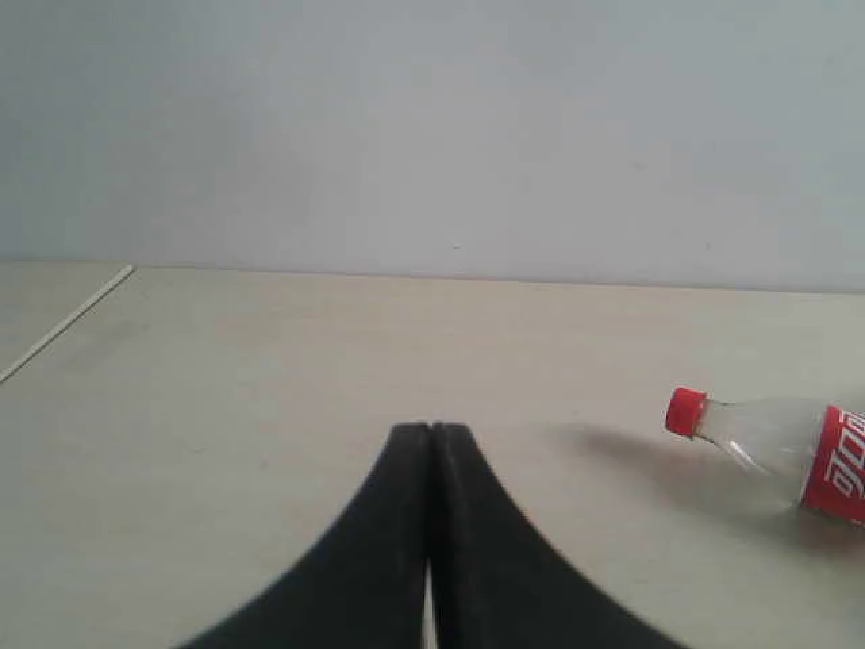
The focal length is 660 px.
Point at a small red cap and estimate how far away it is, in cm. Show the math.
Position in the image: (685, 404)
Edge pixels: (678, 433), (690, 390)
Size in pixels = sqrt((690 - 678)**2 + (433 - 390)**2) = 45 px
Real size ~ 2.7 cm
Depth = focal length * real size / size in pixels = 660 * 2.7 / 45 = 39.6 cm
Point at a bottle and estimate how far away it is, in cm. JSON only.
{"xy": [803, 445], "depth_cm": 37.9}
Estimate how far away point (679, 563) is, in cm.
35.4
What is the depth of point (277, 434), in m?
0.456
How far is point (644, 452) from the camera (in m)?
0.434
